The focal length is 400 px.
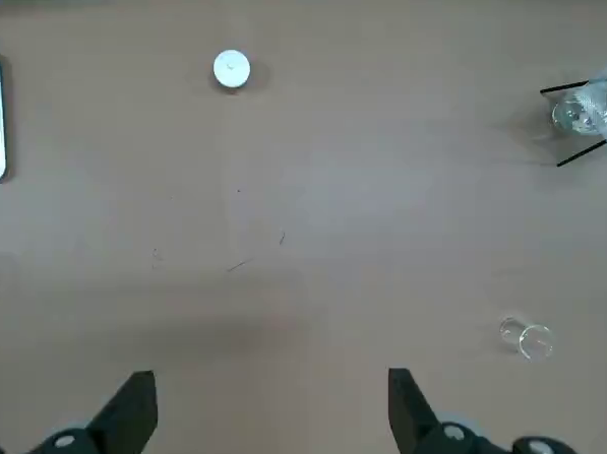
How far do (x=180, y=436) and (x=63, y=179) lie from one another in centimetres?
43.7

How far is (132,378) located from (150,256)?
1.638 feet

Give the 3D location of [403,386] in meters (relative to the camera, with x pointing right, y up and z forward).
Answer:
(0.031, -0.050, 0.123)

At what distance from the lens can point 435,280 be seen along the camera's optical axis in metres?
0.613

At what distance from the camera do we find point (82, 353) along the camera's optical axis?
596mm

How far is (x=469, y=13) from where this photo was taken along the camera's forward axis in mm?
617

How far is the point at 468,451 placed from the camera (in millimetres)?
90

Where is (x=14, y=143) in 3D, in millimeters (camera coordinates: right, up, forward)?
(-444, 128, 595)

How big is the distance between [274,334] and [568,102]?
1.875ft

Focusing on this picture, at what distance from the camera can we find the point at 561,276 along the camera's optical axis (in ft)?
2.027

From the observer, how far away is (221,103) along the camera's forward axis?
605mm

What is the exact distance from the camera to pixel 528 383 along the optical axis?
61.5cm

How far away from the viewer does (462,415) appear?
2.006 feet

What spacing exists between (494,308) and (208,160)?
0.499 meters

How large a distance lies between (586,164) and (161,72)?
67.6 centimetres

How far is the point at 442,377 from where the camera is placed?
2.006 feet

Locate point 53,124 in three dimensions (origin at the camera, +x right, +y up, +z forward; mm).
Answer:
(-384, 158, 597)

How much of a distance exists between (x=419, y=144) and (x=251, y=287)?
341 mm
